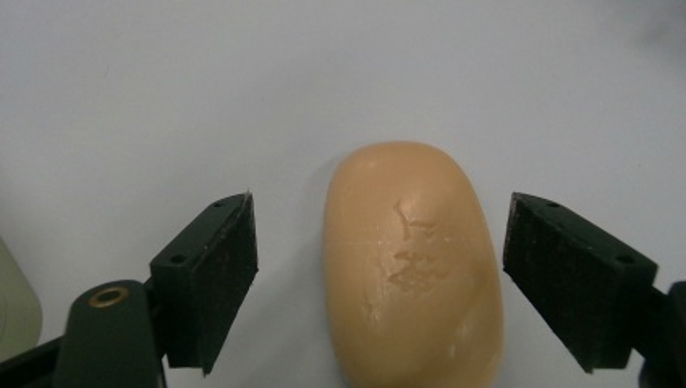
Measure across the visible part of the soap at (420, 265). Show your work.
Real size ~ 5.6 cm
Endpoints: (324, 265), (495, 265)
Apparent size = 495 - 324 = 171 px
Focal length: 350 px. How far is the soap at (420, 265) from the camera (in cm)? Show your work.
Depth = focal length * real size / apparent size = 350 * 5.6 / 171 = 11.5 cm
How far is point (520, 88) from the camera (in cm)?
17.2
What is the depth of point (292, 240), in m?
0.138
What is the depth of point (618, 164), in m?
0.155
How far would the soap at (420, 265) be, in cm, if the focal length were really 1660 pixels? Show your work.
Depth = focal length * real size / apparent size = 1660 * 5.6 / 171 = 54.4 cm
